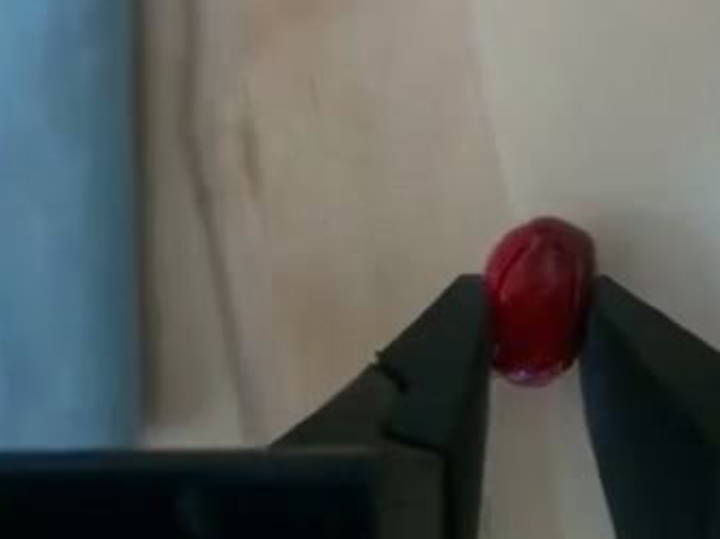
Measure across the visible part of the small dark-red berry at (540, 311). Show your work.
Actual size ≈ 2.5 cm
Endpoints: (540, 218), (540, 384)
Size in pixels = 384 − 218 = 166 px
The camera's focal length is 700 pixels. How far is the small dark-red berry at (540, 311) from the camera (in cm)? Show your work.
Depth = focal length × actual size / size in pixels = 700 × 2.5 / 166 = 10.5 cm
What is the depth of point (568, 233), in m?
0.107
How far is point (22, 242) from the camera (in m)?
0.119
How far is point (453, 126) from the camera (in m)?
0.123
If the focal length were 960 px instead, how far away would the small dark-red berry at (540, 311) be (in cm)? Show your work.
Depth = focal length × actual size / size in pixels = 960 × 2.5 / 166 = 14.5 cm
